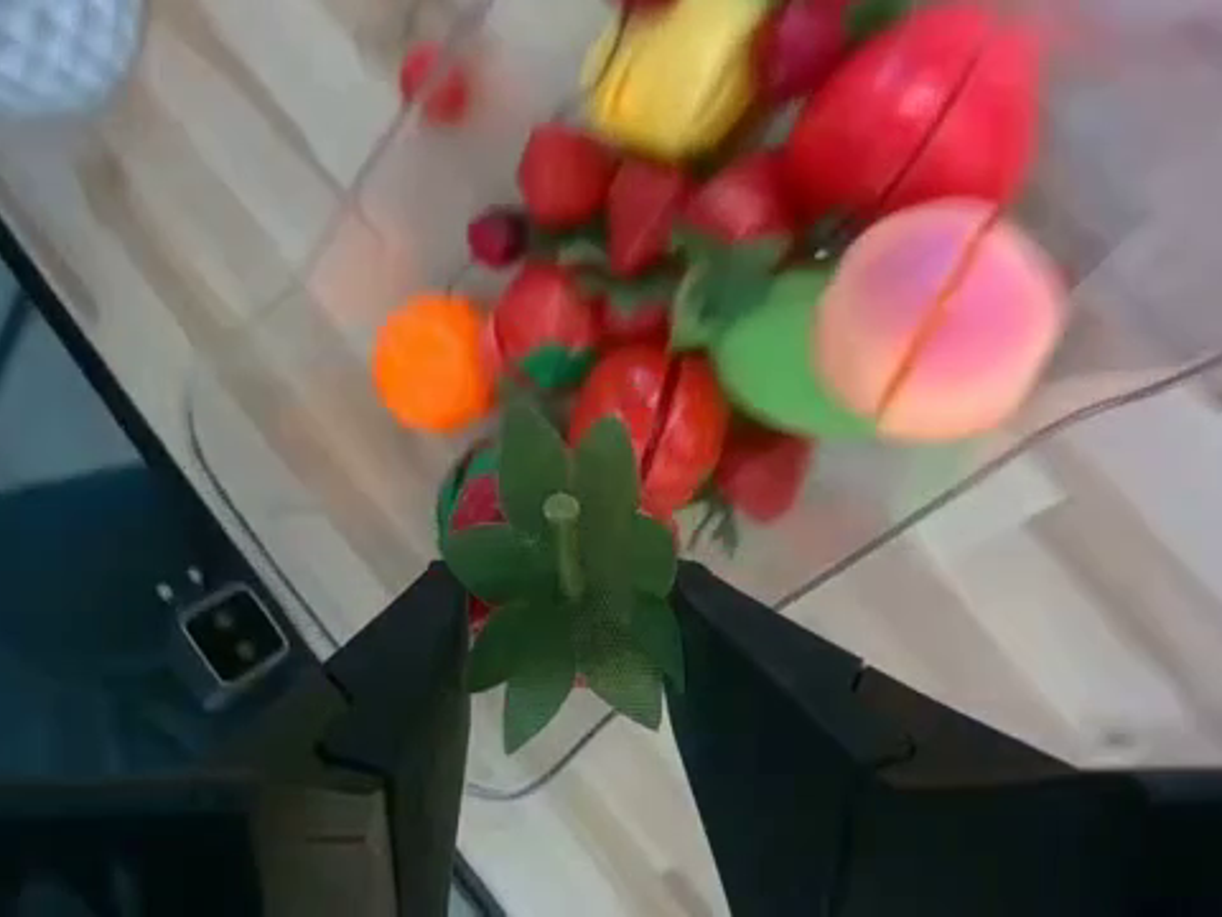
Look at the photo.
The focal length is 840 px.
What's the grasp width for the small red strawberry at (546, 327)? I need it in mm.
Just about 37 mm.
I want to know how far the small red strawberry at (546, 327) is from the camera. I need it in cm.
I'd say 26.9 cm.
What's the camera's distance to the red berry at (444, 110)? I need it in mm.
Close to 305 mm.
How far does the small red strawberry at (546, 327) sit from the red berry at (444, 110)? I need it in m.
Roughly 0.099 m in a straight line.
